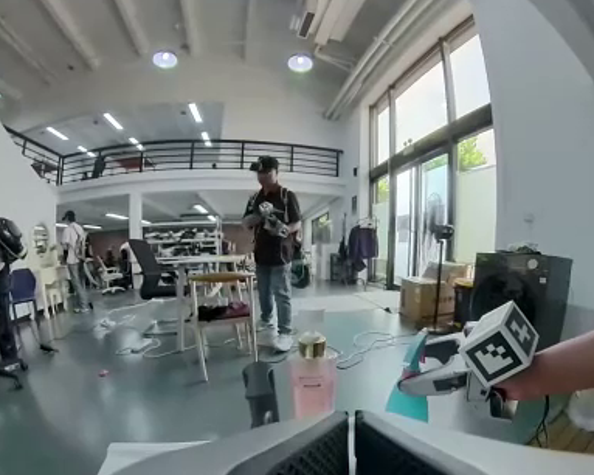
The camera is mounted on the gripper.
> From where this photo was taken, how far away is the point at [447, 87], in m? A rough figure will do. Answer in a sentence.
Relative to the camera, the point at [447, 87] sits at a depth of 3.20m.
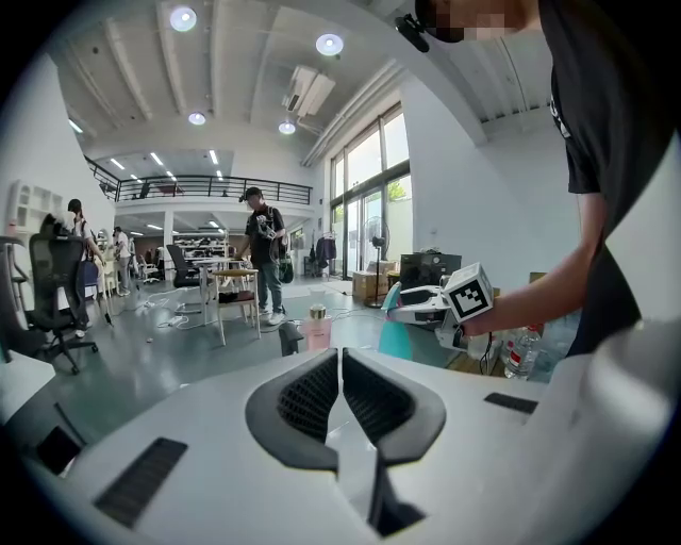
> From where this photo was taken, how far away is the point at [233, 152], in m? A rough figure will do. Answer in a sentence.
Relative to the camera, the point at [233, 152] sits at a depth of 4.83m.
